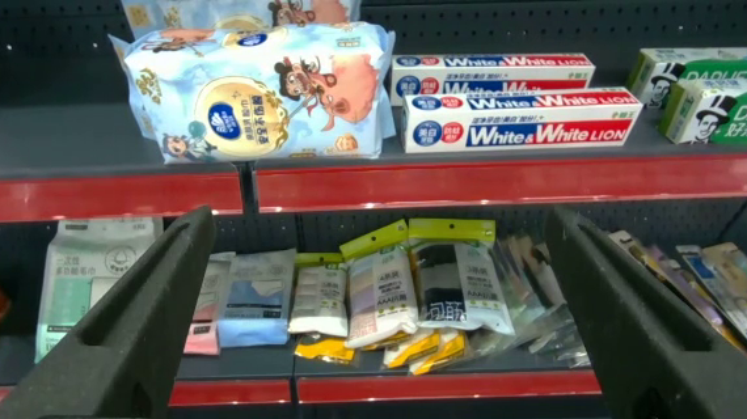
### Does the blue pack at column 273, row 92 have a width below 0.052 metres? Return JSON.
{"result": false}

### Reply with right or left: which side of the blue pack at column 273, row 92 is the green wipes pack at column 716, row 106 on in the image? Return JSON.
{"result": "right"}

